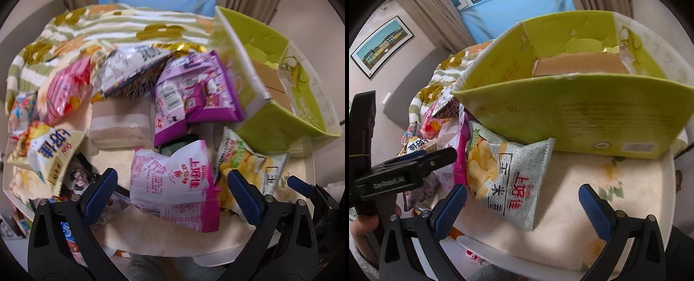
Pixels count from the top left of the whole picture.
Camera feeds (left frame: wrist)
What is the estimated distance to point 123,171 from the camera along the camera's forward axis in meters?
0.175

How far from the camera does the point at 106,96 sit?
119mm

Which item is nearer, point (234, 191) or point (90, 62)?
point (234, 191)

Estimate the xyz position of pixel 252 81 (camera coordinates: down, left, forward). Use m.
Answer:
(-0.049, -0.067, 0.091)

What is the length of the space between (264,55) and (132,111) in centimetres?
40.2

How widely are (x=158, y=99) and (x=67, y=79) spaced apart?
0.149 m

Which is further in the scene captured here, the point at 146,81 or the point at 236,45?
the point at 146,81

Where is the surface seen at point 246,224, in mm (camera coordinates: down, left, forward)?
(135, -116, 158)

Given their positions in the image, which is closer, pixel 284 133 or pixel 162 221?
pixel 284 133

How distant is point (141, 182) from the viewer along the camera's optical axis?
0.379ft

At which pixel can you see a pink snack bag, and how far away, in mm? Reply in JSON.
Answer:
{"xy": [173, 189], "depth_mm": 107}

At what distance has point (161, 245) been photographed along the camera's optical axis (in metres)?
0.138

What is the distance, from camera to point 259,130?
11.7cm

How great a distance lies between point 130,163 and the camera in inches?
7.10

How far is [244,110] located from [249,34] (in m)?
0.307

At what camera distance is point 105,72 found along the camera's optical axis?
12.5cm

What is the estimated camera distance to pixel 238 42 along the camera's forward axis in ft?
0.354

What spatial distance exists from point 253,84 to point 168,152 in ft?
0.435
